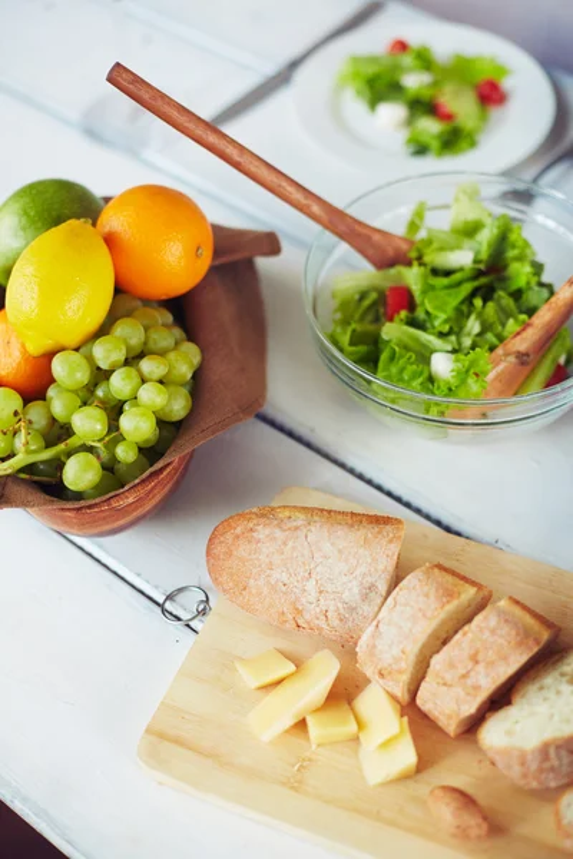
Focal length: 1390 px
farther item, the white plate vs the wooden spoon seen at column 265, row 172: white plate
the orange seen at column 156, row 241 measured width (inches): 3.0
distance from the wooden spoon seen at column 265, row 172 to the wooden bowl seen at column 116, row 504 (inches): 10.9
